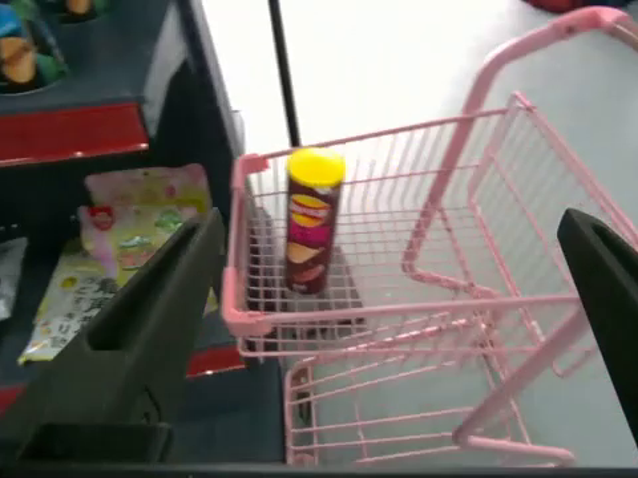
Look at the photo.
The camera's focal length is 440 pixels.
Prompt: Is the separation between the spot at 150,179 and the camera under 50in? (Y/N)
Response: Y

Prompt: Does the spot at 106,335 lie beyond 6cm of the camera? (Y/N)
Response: Y

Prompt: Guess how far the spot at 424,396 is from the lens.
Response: Somewhere near 109.4cm.

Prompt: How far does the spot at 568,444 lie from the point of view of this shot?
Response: Approximately 105.8cm.

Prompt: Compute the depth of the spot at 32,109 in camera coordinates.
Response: Close to 39.1cm.

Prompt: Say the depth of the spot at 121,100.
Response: Its depth is about 39.6cm.

